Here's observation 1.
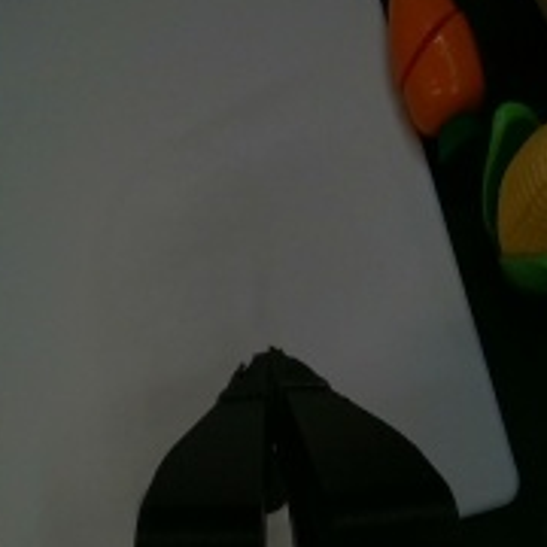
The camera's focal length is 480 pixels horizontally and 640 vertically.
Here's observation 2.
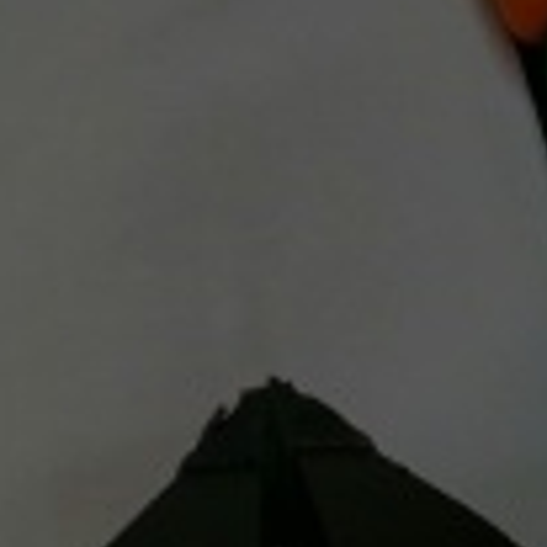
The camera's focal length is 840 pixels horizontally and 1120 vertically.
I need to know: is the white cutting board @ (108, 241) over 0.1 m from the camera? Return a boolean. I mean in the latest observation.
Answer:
True
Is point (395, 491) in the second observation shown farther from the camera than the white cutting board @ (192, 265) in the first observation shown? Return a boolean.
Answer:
False
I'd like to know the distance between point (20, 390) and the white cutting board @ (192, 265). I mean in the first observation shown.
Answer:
0.118 m
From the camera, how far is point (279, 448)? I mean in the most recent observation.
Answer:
0.121 m
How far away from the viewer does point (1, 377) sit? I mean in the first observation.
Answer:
0.275 m
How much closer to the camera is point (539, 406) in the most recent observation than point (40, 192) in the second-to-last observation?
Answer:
0.065 m
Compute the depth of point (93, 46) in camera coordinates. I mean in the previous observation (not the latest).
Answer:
0.322 m
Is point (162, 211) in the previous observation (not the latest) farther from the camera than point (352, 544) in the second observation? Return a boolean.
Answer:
True
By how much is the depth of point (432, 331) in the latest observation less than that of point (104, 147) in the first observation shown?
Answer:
0.051 m
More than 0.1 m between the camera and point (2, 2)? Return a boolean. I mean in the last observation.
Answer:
True
